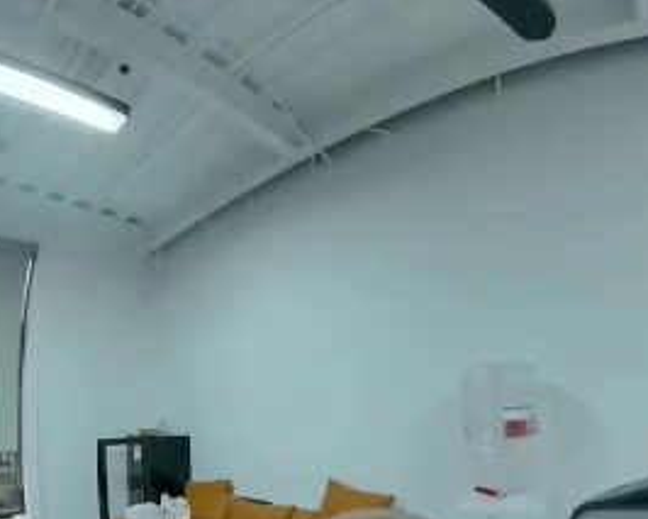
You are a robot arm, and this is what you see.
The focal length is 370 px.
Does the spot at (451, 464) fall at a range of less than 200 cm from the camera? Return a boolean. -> True
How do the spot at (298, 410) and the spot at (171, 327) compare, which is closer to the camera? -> The spot at (298, 410)
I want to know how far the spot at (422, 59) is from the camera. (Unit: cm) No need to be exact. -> Approximately 197 cm
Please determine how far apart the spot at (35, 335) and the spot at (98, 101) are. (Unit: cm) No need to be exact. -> Approximately 210 cm
